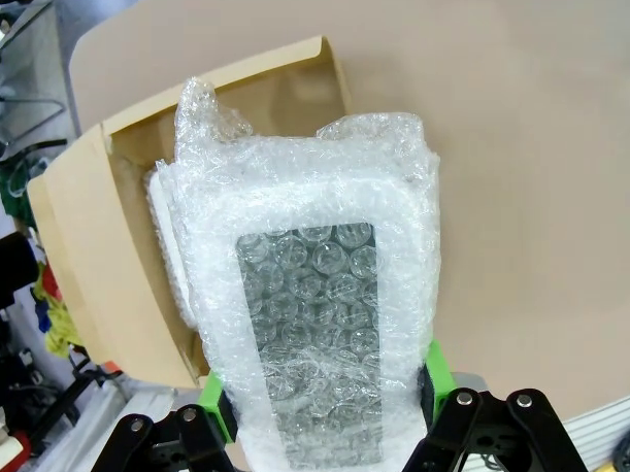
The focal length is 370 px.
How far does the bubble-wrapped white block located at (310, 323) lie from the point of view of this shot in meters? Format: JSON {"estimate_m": 0.112}
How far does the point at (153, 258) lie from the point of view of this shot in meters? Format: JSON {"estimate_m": 0.288}
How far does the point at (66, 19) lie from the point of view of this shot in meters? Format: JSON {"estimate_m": 1.182}
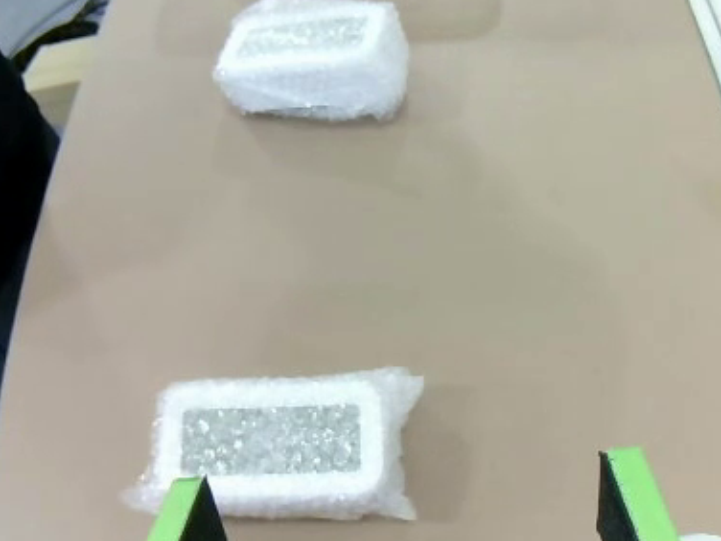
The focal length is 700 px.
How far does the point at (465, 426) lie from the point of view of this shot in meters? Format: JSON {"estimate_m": 0.448}
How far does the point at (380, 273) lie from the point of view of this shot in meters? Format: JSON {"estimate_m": 0.507}
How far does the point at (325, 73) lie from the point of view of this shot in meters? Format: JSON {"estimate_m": 0.523}
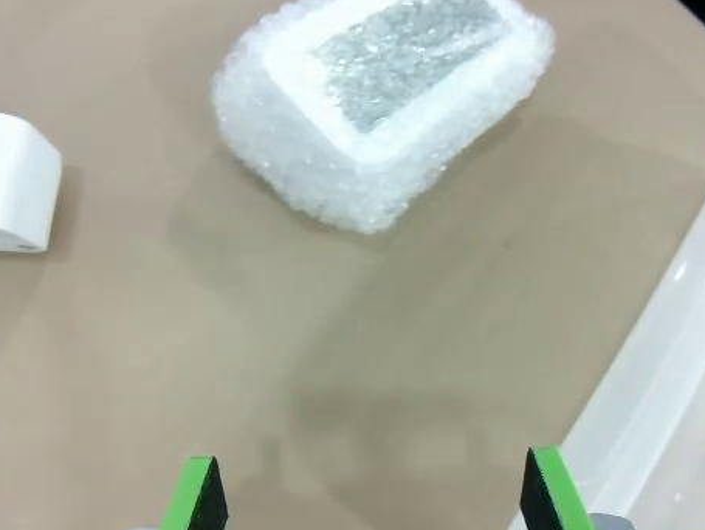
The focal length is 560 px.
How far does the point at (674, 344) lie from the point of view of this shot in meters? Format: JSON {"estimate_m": 0.208}
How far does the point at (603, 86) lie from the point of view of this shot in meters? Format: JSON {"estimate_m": 0.312}
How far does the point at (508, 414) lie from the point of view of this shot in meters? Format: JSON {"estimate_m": 0.264}
